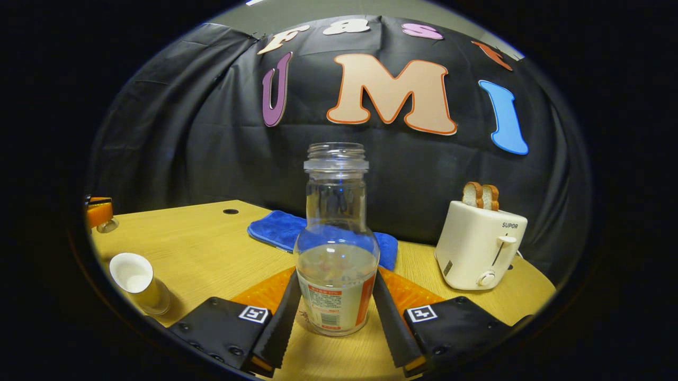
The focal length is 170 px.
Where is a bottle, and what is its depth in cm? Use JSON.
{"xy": [335, 246], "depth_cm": 9.1}
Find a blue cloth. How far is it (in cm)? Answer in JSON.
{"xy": [276, 229], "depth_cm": 37.4}
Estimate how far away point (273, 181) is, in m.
0.575
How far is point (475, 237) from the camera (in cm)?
18.6
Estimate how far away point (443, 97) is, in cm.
33.2
